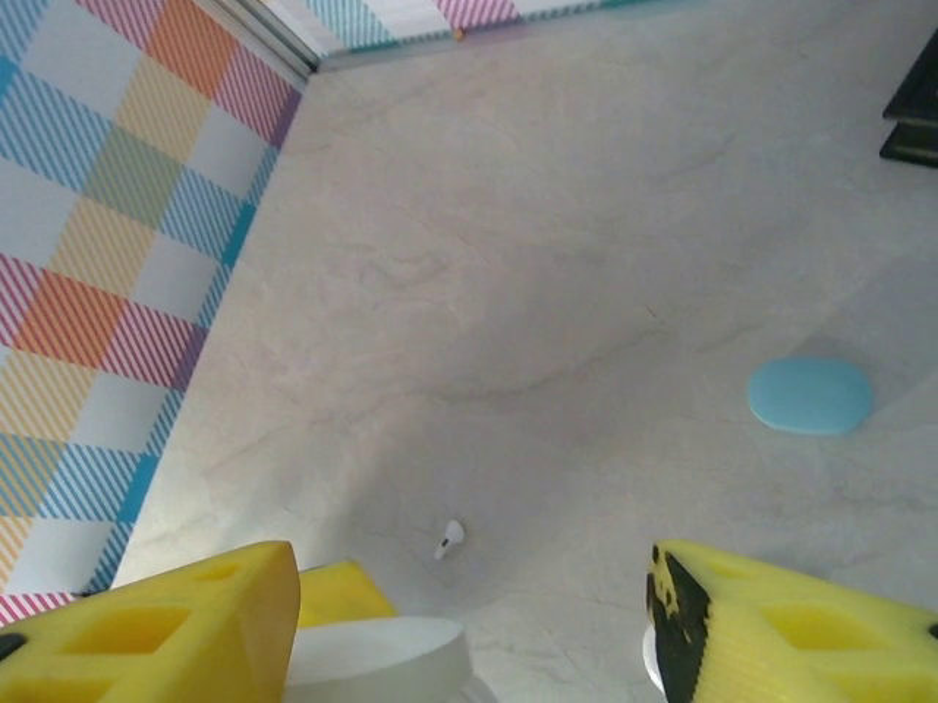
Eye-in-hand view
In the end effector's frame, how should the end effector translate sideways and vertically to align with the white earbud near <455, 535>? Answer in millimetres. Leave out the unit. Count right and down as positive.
-8, 233
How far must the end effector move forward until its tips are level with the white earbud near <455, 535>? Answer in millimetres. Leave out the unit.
251
